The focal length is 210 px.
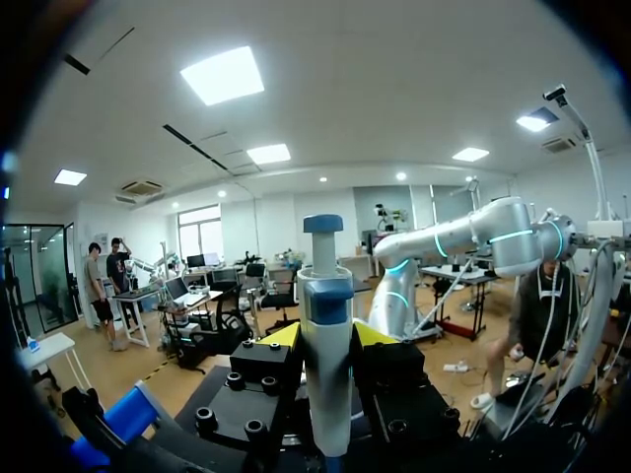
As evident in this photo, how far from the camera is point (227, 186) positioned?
3.894m

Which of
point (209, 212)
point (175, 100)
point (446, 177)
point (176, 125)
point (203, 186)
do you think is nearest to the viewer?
point (175, 100)

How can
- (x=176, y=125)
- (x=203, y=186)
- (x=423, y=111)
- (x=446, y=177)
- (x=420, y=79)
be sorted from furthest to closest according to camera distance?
(x=446, y=177) → (x=203, y=186) → (x=423, y=111) → (x=176, y=125) → (x=420, y=79)

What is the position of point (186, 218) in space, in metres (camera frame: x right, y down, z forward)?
(-4.133, -0.848, 5.208)

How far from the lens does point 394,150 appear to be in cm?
324.3

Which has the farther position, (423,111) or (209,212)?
(209,212)

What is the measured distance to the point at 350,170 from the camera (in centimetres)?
401.6

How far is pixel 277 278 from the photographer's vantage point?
12.622ft

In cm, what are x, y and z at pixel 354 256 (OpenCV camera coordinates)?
(68.6, 24.0, 499.2)

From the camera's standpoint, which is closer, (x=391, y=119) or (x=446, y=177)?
(x=391, y=119)

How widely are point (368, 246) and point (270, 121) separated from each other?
154.27 inches

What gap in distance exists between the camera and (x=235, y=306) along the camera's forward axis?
1.738m

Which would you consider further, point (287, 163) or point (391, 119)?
point (287, 163)

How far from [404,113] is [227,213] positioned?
4.866 metres

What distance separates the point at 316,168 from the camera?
374.1 centimetres

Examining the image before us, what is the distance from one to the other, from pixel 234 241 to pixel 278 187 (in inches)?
75.09

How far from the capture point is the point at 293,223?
5.215m

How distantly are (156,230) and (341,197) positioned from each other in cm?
531.5

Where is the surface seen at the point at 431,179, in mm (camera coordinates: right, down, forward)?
(2810, -1784, 4883)

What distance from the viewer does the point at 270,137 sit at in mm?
2471

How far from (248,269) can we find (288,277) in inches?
50.64

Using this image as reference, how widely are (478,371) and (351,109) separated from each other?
2966 millimetres

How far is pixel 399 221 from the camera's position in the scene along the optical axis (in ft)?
7.789
